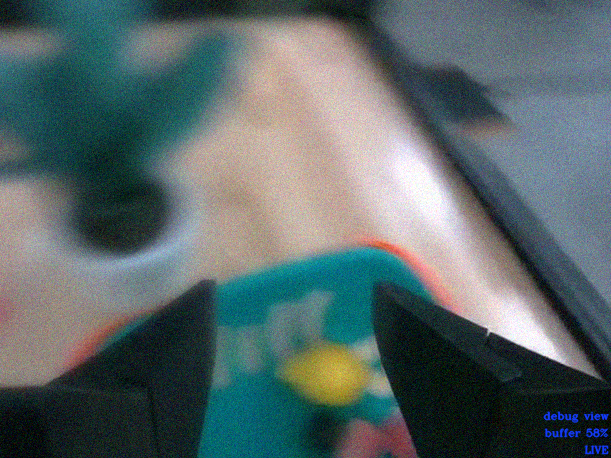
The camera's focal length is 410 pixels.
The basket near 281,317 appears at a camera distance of 30 centimeters.
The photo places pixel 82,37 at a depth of 18 centimeters.
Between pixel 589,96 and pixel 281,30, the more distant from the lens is pixel 589,96.
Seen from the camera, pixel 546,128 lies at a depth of 195 centimeters.
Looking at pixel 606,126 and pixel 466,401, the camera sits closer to pixel 466,401.
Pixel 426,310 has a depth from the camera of 9 centimeters.
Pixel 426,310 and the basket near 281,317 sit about 22 centimeters from each other.
